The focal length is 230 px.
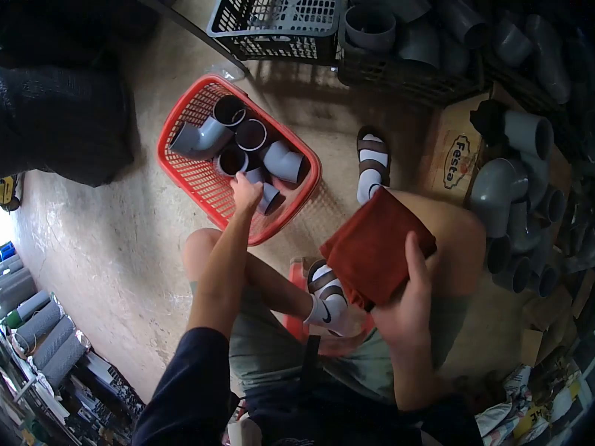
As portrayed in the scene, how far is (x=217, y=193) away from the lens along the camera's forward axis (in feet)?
2.214

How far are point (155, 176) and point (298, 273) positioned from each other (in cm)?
73.2

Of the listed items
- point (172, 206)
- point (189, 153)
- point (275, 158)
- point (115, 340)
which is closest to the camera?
point (189, 153)

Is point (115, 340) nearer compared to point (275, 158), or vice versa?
point (275, 158)

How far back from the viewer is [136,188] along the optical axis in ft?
2.931

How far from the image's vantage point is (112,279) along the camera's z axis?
1120 millimetres

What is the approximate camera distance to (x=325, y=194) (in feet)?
2.567

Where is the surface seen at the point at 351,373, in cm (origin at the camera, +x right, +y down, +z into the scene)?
(10.3, 27.6, 34.5)

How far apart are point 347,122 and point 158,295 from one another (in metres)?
1.264

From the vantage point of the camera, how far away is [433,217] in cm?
31.1

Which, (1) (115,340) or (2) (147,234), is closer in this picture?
(2) (147,234)

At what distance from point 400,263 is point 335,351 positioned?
32.2cm

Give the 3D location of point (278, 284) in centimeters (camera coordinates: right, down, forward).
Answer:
(-4.4, 14.2, 51.3)

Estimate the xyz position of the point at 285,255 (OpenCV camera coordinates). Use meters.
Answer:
(-0.044, 0.123, 0.866)

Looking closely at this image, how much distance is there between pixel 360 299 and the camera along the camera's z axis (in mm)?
251

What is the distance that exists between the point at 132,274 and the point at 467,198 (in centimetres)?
153.8

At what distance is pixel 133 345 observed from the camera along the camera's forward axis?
4.217 ft

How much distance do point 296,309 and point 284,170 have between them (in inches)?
15.56

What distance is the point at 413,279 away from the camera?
21.6 cm

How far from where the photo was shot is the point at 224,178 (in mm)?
750

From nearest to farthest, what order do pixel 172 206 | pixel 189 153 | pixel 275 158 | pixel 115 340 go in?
pixel 189 153 < pixel 275 158 < pixel 172 206 < pixel 115 340

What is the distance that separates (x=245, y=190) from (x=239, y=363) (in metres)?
0.382
